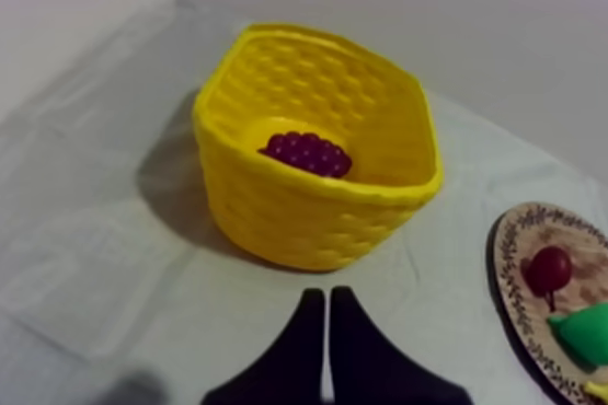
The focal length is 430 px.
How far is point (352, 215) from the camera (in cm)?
28.6
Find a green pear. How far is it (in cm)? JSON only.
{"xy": [596, 333], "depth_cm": 33.2}
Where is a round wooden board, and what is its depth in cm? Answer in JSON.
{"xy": [596, 257], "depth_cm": 48.3}
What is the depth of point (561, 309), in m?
0.400
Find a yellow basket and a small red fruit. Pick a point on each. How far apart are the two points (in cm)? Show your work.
Yellow basket: at (311, 217), depth ≈ 28.7 cm
Small red fruit: at (548, 270), depth ≈ 39.4 cm
Difference in the image plane ≈ 25.4 cm
Depth difference = 39.4 − 28.7 = 10.7 cm
Distance = √(difference in the image plane² + depth difference²) = √(25.4² + 10.7²) = 27.6 cm
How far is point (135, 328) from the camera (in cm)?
27.3
